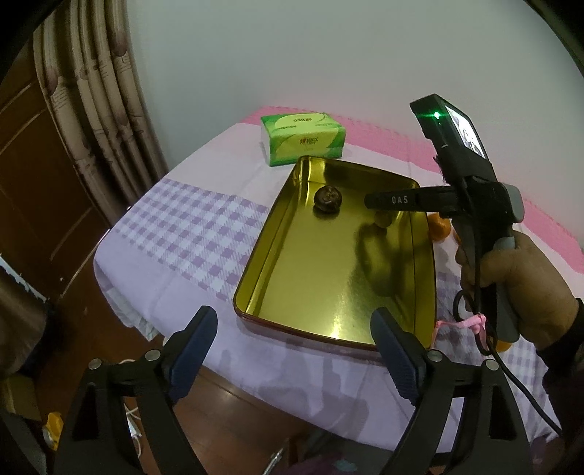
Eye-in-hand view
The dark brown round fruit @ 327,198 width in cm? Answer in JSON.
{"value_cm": 3.6}
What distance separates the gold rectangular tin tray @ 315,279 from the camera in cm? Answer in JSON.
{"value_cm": 23.9}
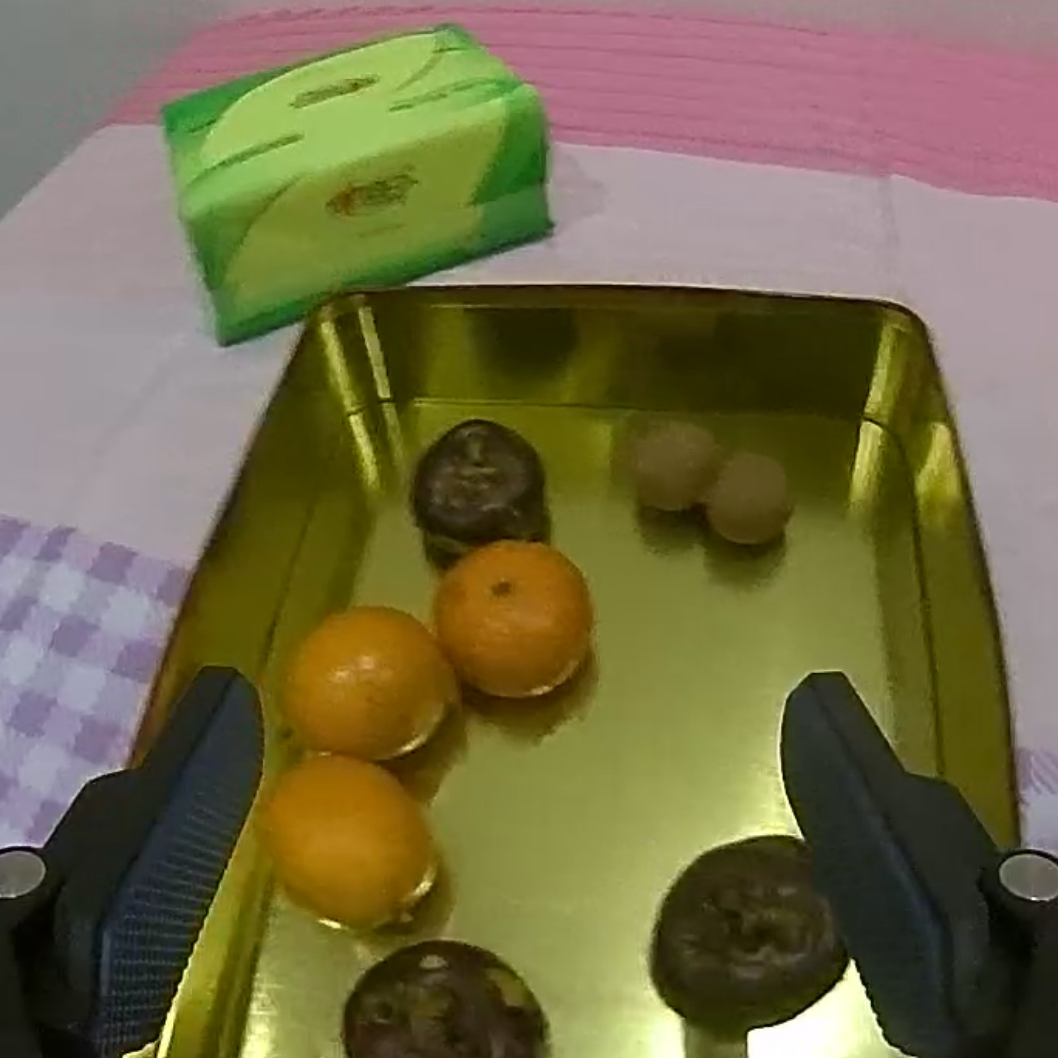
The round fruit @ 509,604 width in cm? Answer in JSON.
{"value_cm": 3.7}
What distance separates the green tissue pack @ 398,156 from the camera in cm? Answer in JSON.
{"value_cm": 31.4}
